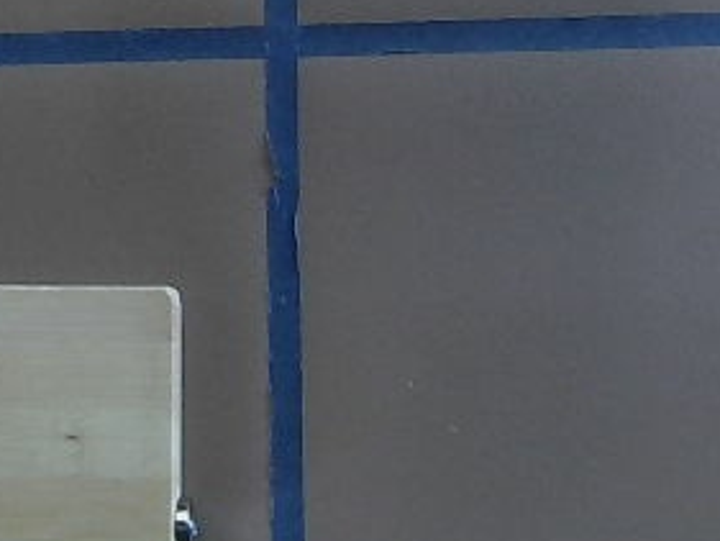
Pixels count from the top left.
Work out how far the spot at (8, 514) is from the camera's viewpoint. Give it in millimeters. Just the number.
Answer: 348
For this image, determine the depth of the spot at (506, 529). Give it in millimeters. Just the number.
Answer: 364
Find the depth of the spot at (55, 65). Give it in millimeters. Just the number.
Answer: 359
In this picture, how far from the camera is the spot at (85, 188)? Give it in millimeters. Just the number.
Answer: 360
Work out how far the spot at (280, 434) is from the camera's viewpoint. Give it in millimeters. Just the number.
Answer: 362
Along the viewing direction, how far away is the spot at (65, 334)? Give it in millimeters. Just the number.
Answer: 348
